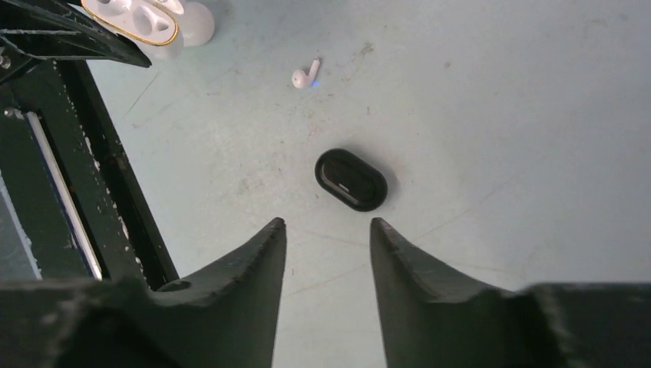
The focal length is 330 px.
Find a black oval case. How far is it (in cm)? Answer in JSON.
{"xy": [348, 178], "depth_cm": 27.6}
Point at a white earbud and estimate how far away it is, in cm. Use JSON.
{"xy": [302, 80], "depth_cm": 29.5}
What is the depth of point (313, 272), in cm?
30.8
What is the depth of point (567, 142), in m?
0.27
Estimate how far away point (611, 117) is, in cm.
25.9
